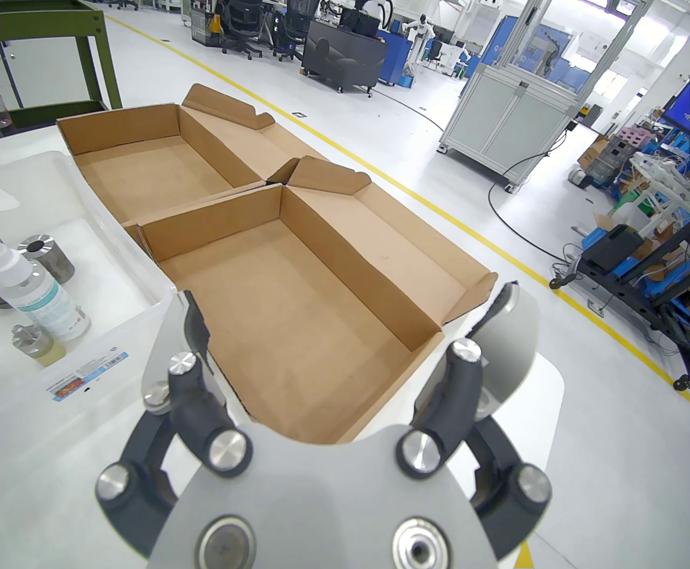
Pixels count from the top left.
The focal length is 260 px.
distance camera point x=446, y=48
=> around 642.7 centimetres
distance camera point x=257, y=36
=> around 384.2 centimetres
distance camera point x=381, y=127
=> around 286.2 centimetres
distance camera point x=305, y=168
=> around 43.0 centimetres
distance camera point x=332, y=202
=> around 46.6 centimetres
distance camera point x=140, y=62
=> around 248.7 centimetres
